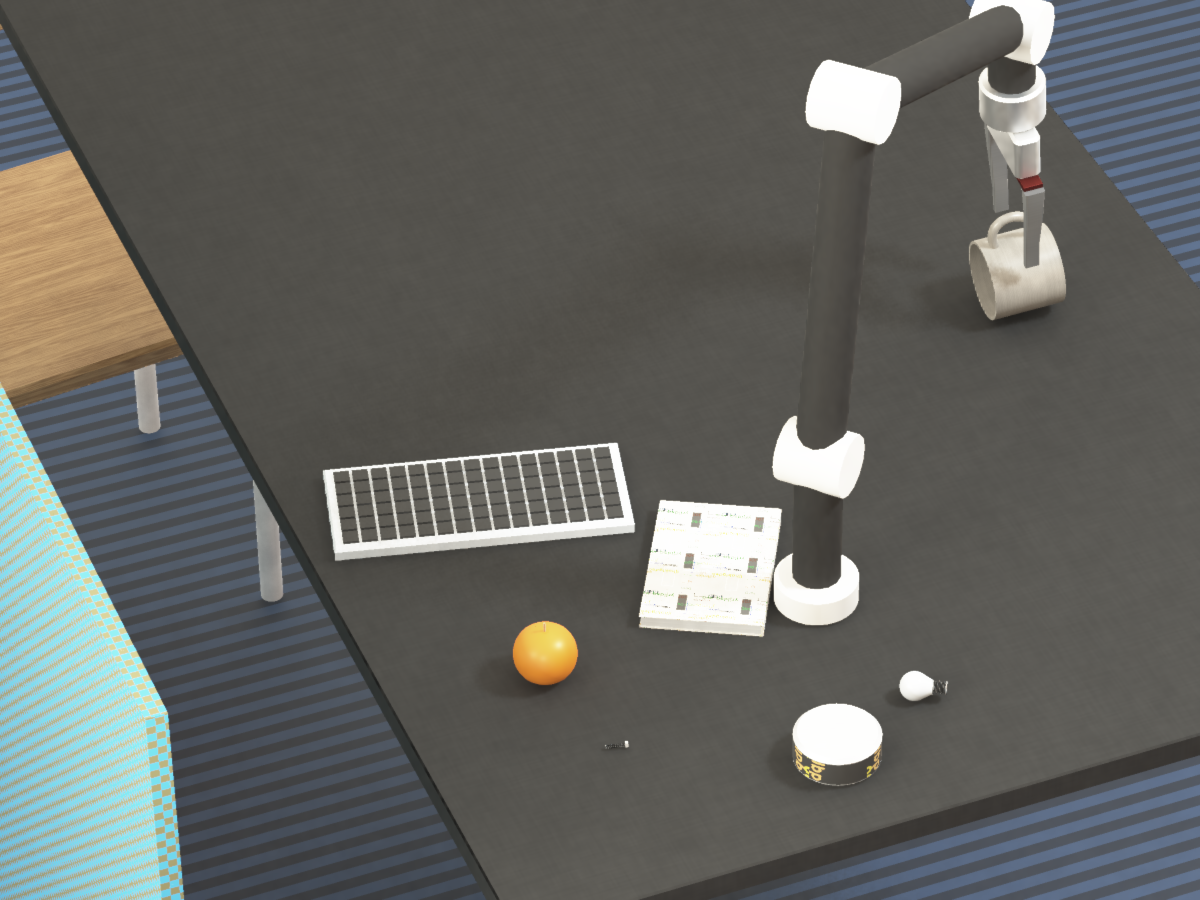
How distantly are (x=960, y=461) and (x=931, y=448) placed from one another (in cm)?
3.6

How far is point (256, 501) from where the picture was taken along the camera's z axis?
6451 millimetres

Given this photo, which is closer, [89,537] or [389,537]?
[389,537]

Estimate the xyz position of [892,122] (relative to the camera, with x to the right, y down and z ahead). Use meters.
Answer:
(0.272, -0.304, 4.858)

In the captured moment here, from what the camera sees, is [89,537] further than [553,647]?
Yes

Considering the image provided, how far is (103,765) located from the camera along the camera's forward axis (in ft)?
15.385

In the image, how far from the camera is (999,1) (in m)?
5.226

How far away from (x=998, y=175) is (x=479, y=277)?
56.6cm

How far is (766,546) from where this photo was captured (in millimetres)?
5197

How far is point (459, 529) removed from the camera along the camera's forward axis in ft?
17.124

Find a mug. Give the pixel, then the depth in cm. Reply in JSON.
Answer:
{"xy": [1009, 273], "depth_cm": 543.8}

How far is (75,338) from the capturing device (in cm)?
622.0

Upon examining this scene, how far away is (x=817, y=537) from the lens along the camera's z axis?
16.640 ft

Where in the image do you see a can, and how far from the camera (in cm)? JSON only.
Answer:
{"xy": [837, 744], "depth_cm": 494.1}

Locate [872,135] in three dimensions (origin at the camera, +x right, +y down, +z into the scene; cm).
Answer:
(25.1, -29.0, 482.1)

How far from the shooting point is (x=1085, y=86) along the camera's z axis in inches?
290.75

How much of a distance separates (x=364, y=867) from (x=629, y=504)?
1.067m

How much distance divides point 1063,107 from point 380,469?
2.286m
